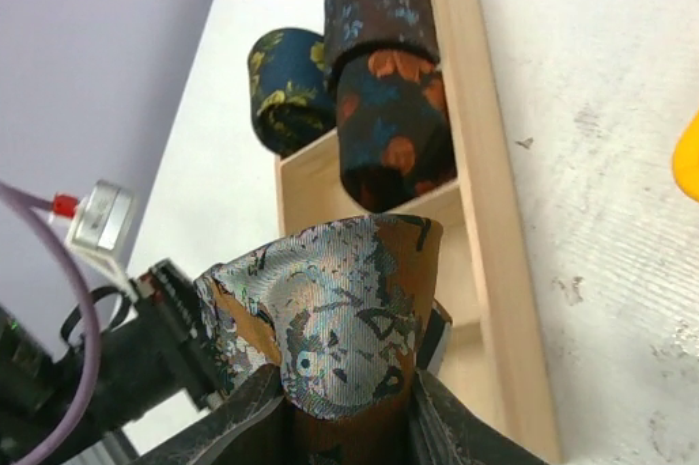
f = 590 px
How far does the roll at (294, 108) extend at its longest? About 0.080 metres.
